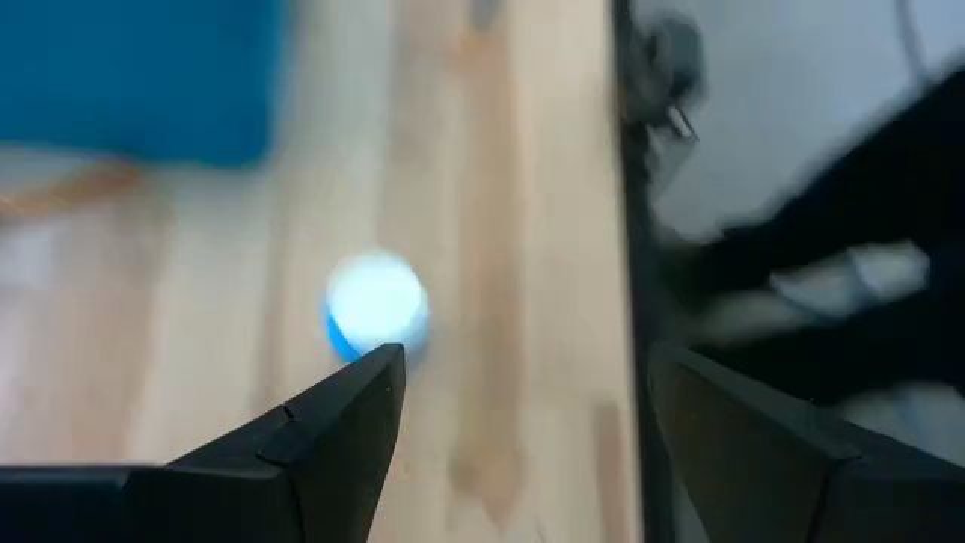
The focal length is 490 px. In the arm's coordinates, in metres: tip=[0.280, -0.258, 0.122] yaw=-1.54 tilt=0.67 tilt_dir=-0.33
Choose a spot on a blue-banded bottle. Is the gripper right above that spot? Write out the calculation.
Blue-banded bottle: pixel (376, 305)
Spot straight below the gripper: (433, 388)
Gap right in the picture ~ -0.033 m
Gap up in the picture ~ 0.019 m
Picture right, in the arm's axes = (cos(yaw), sin(yaw)) = (cos(-1.54), sin(-1.54)) = (0.031, -1.000)
Picture up, in the arm's axes = (-sin(yaw), cos(yaw)) = (1.000, 0.031)
Move = gap right * picture right + gap up * picture up = -0.033 * (0.031, -1.000) + 0.019 * (1.000, 0.031) = (0.018, 0.034) m
New position = tip + move = (0.280, -0.258) + (0.018, 0.034) = (0.298, -0.224) m
Distance to move = sqrt(0.018**2 + 0.034**2) = 0.038 m
Lined up (within 0.02 m)? 0.038 >= 0.02, so no
